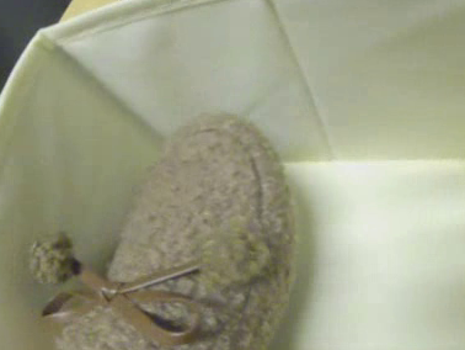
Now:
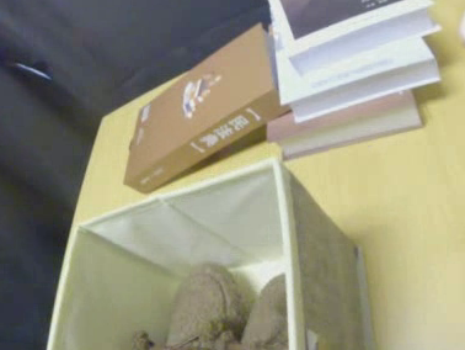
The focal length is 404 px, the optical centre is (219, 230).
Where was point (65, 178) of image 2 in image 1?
[22, 43]
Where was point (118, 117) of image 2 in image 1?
out of view
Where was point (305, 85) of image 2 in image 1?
out of view
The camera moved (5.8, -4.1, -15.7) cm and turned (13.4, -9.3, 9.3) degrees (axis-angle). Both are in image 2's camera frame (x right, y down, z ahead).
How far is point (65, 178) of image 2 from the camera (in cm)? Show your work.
In image 1: (22, 43)
Lens distortion: too large to triangulate
Depth by eye ≈ 86.3 cm
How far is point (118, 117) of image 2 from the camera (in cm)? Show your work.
In image 1: out of view, so can't triangulate
Depth by eye ≈ 79.4 cm
